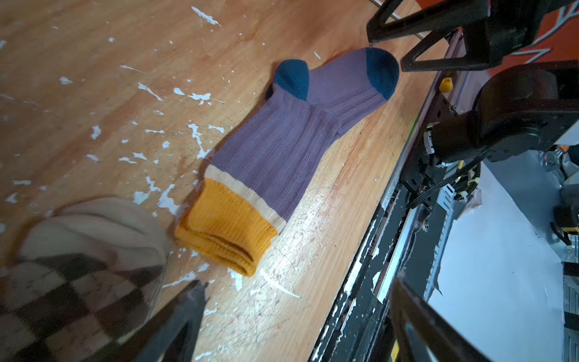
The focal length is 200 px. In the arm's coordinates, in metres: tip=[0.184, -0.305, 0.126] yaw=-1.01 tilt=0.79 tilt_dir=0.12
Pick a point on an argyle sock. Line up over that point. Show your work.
Argyle sock: pixel (79, 282)
Where the gripper would land: (251, 262)
Offset right in the picture ≈ -0.116 m
Offset up in the picture ≈ -0.006 m
Picture right, in the arm's axes = (cos(yaw), sin(yaw)) = (cos(-1.01), sin(-1.01)) = (0.532, -0.847)
Picture up, in the arm's axes = (-sin(yaw), cos(yaw)) = (0.847, 0.532)
Move = offset right × picture right + offset up × picture up = -0.116 × (0.532, -0.847) + (-0.006) × (0.847, 0.532) = (-0.067, 0.095) m
Goal = tip + move = (0.184, -0.305) + (-0.067, 0.095) = (0.117, -0.210) m
Length of the move = √((-0.067)² + 0.095²) = 0.116 m
Already lined up (within 0.02 m)? 0.116 ≥ 0.02, so no
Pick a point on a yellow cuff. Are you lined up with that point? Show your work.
Yellow cuff: pixel (225, 225)
Where the gripper would land: (251, 262)
Offset right in the picture ≈ -0.022 m
Offset up in the picture ≈ 0.029 m
Picture right, in the arm's axes = (cos(yaw), sin(yaw)) = (cos(-1.01), sin(-1.01)) = (0.532, -0.847)
Picture up, in the arm's axes = (-sin(yaw), cos(yaw)) = (0.847, 0.532)
Move = offset right × picture right + offset up × picture up = -0.022 × (0.532, -0.847) + 0.029 × (0.847, 0.532) = (0.013, 0.034) m
Goal = tip + move = (0.184, -0.305) + (0.013, 0.034) = (0.197, -0.271) m
Length of the move = √(0.013² + 0.034²) = 0.036 m
Lined up (within 0.02 m)? 0.036 ≥ 0.02, so no
